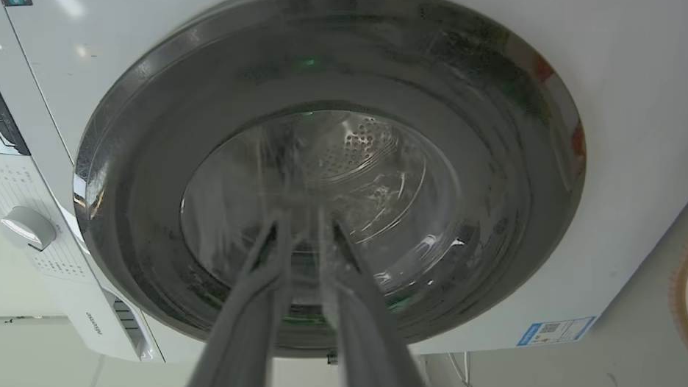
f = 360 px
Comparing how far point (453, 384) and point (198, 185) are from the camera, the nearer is point (198, 185).
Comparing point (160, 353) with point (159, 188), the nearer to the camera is point (159, 188).
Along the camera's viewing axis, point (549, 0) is 304 millimeters out.
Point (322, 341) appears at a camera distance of 498 millimeters.
